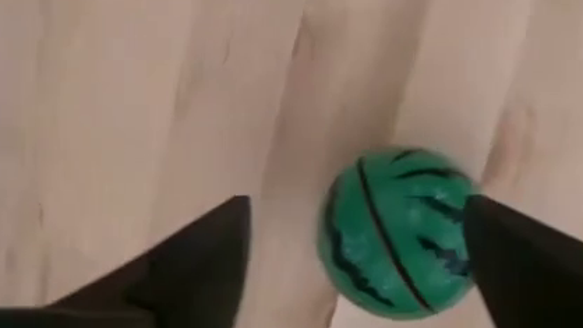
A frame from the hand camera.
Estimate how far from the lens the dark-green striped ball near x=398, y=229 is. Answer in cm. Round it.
14 centimetres.

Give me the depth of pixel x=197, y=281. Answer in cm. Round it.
7 centimetres.

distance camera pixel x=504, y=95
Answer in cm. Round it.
18 centimetres.

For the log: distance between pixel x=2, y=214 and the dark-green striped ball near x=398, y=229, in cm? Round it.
18 centimetres.

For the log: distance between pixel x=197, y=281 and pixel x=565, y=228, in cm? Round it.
17 centimetres.

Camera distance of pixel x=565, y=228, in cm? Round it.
19 centimetres.

